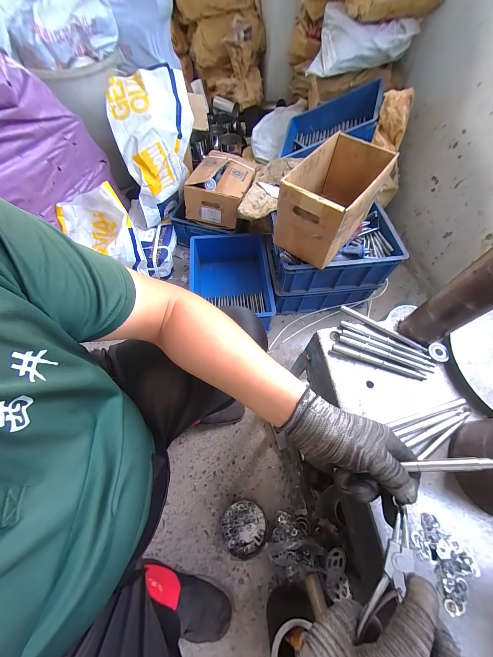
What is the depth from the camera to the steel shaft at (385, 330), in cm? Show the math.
Opposite edges: (340, 307), (421, 349)
Actual span parallel to the image plane ≈ 17.3 cm
Apparent span = √((421 - 340)² + (349 - 307)²) = 91 px
Focal length ≈ 240 px
Distance = focal length × actual span / apparent span = 240 × 17.3 / 91 = 45.6 cm
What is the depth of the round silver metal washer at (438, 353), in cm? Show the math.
Opposite edges: (428, 352), (448, 352)
Actual span parallel to the image plane ≈ 3.6 cm
Apparent span = 448 - 428 = 20 px
Distance = focal length × actual span / apparent span = 240 × 3.6 / 20 = 43.2 cm
